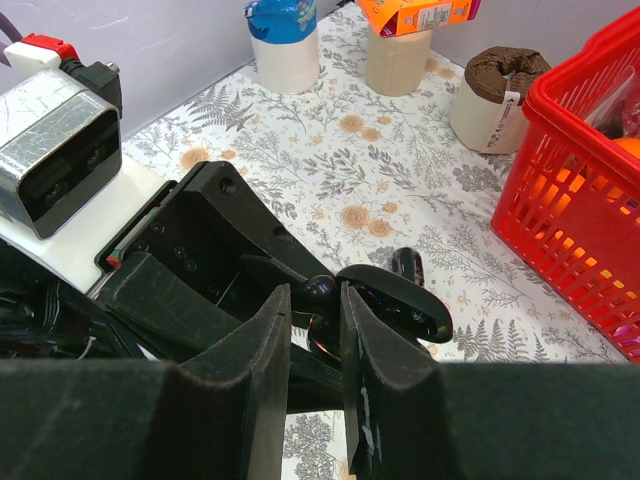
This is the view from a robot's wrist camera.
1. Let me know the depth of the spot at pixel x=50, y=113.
0.113 m.
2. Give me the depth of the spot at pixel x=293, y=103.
0.687 m.
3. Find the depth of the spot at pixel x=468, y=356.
0.479 m.
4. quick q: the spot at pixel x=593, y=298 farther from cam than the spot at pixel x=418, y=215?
No.
